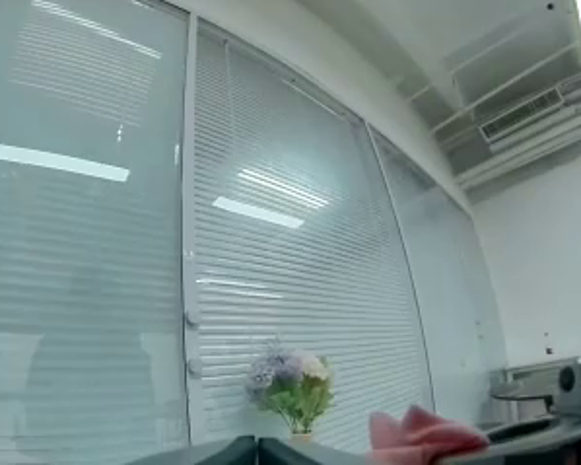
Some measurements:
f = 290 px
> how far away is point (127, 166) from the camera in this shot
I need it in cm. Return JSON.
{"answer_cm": 60.3}
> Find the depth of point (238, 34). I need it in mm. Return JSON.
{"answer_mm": 1216}
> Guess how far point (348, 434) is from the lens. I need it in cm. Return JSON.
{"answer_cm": 71.4}
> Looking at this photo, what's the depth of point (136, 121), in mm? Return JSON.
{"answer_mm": 671}
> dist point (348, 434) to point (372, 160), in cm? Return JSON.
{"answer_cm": 131.7}
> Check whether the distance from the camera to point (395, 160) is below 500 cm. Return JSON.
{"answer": true}
